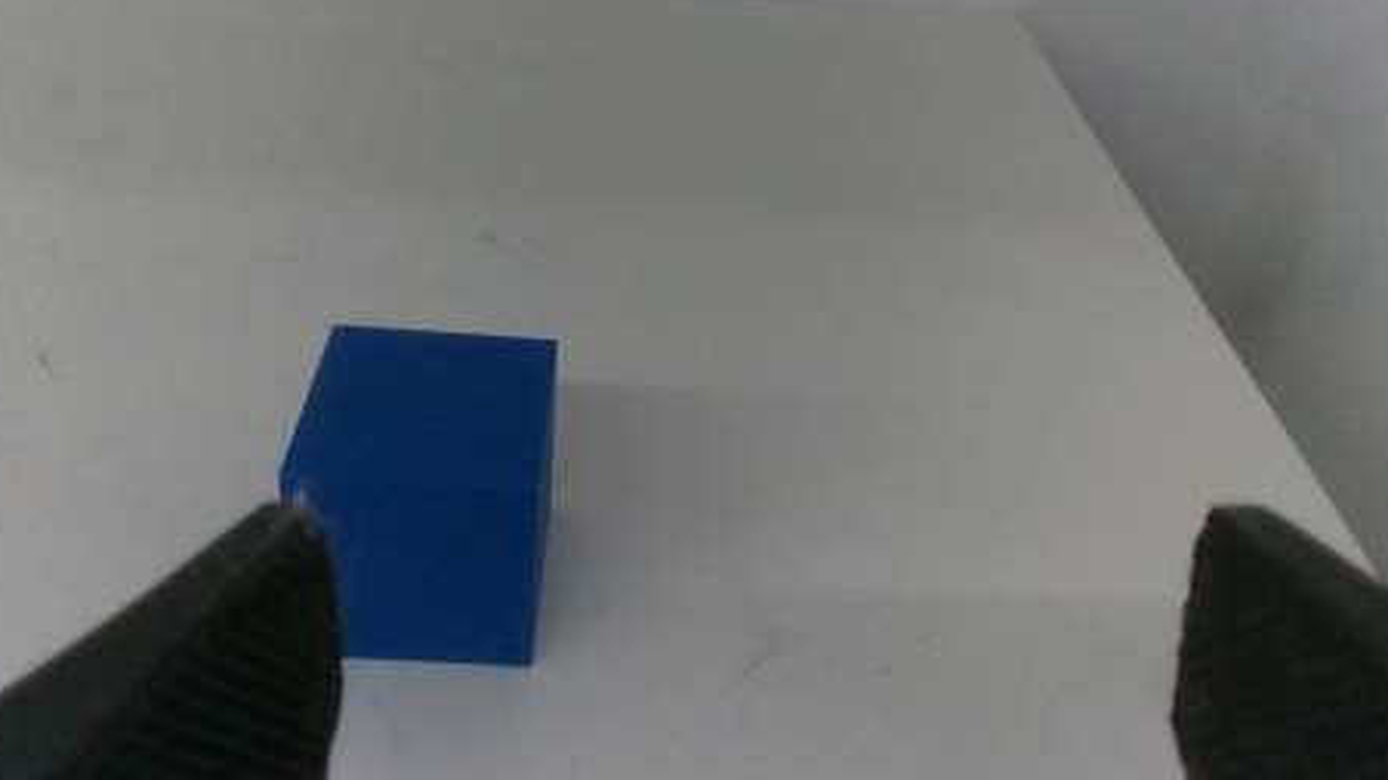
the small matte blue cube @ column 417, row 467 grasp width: 52 mm.
